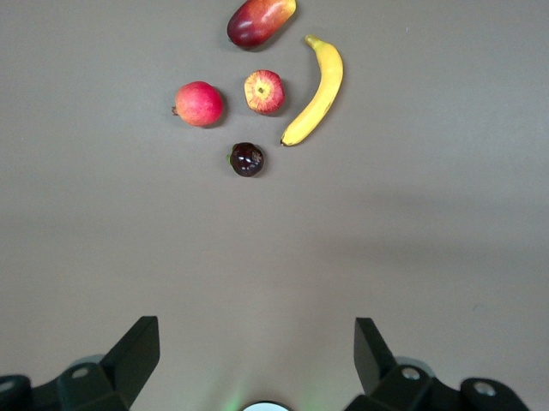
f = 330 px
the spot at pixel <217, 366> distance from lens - 71.4 cm
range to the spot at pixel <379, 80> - 58.1 cm
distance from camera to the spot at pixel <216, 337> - 70.1 cm
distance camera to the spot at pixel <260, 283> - 67.0 cm
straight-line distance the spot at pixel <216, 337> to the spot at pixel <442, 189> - 53.8 cm
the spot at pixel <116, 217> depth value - 67.1 cm
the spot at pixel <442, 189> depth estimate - 60.5 cm
